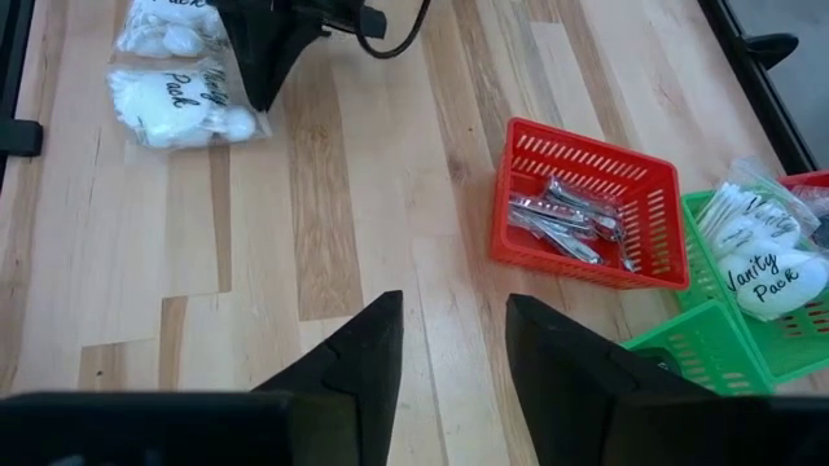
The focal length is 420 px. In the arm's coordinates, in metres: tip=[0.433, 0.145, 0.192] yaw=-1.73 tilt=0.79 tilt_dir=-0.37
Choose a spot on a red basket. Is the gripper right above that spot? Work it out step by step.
Red basket: at (609, 170)
Spot straight below the gripper: (368, 376)
Error right in the image ≈ 0.194 m
Error up in the image ≈ 0.171 m
Image right, in the arm's axes = (cos(yaw), sin(yaw)) = (cos(-1.73), sin(-1.73)) = (-0.159, -0.987)
Image up, in the arm's axes = (-sin(yaw), cos(yaw)) = (0.987, -0.159)
Move = error right · image right + error up · image up = 0.194 · (-0.159, -0.987) + 0.171 · (0.987, -0.159) = (0.138, -0.219) m
Target = tip + move = (0.433, 0.145) + (0.138, -0.219) = (0.571, -0.074) m
Length of the move = √(0.138² + (-0.219)²) = 0.259 m
Lined up (within 0.02 m)? 0.259 ≥ 0.02, so no
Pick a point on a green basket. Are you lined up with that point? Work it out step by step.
Green basket: at (701, 335)
Spot straight below the gripper: (368, 376)
Error right in the image ≈ 0.253 m
Error up in the image ≈ 0.034 m
Image right, in the arm's axes = (cos(yaw), sin(yaw)) = (cos(-1.73), sin(-1.73)) = (-0.159, -0.987)
Image up, in the arm's axes = (-sin(yaw), cos(yaw)) = (0.987, -0.159)
Move = error right · image right + error up · image up = 0.253 · (-0.159, -0.987) + 0.034 · (0.987, -0.159) = (-0.007, -0.255) m
Target = tip + move = (0.433, 0.145) + (-0.007, -0.255) = (0.426, -0.110) m
Length of the move = √((-0.007)² + (-0.255)²) = 0.255 m
Lined up (within 0.02 m)? 0.255 ≥ 0.02, so no
